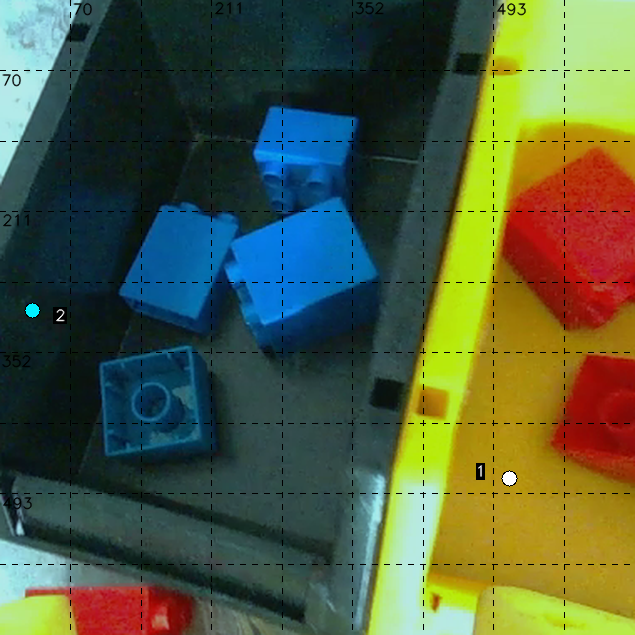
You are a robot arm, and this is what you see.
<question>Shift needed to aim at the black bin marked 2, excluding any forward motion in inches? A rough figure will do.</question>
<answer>3 to the left, then 0 up</answer>
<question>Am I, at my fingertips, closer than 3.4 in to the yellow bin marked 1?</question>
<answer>No</answer>
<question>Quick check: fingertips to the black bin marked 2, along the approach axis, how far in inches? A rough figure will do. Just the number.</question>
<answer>4</answer>
